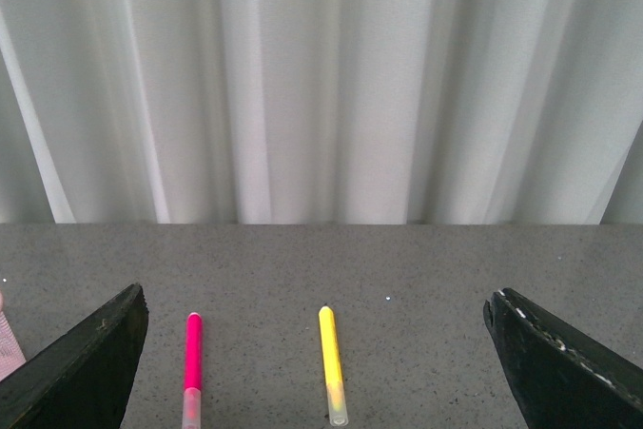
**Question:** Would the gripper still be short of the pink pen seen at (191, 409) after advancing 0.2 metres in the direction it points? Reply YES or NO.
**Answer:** NO.

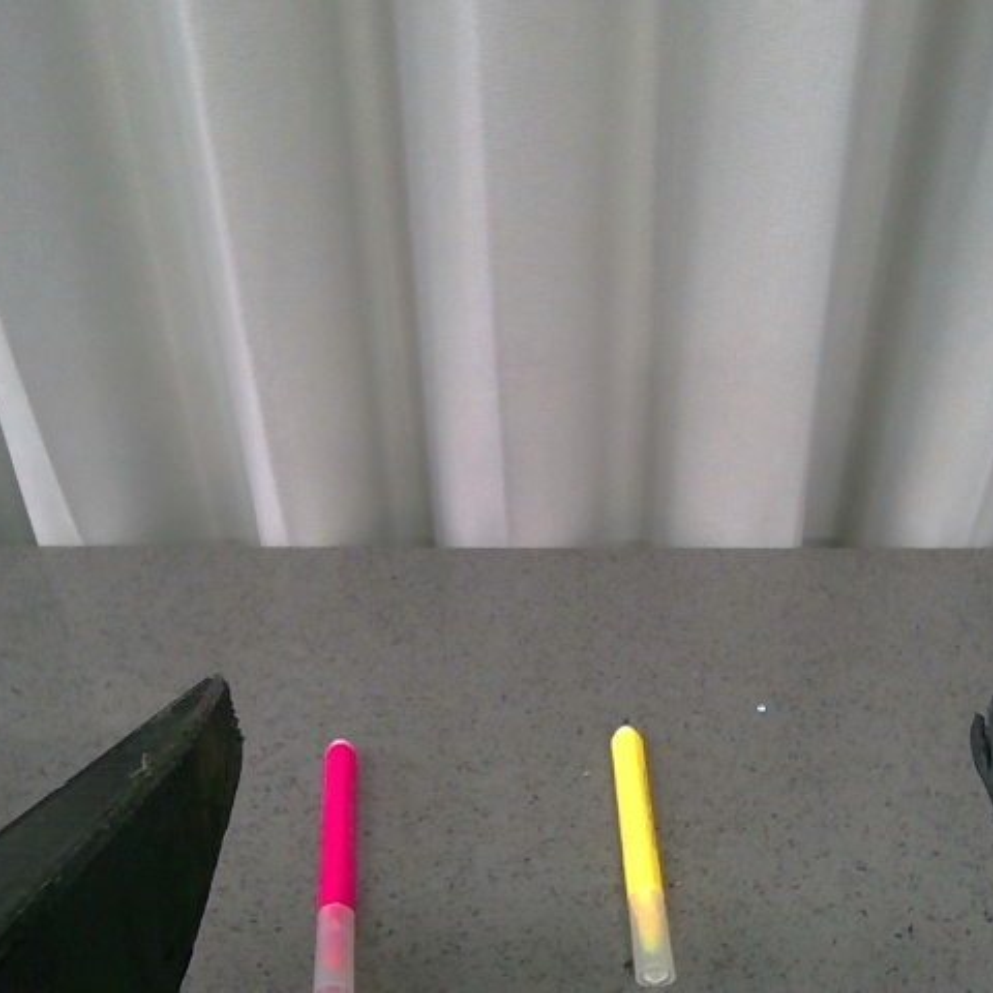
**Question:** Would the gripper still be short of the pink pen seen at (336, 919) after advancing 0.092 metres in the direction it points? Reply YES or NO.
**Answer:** YES.

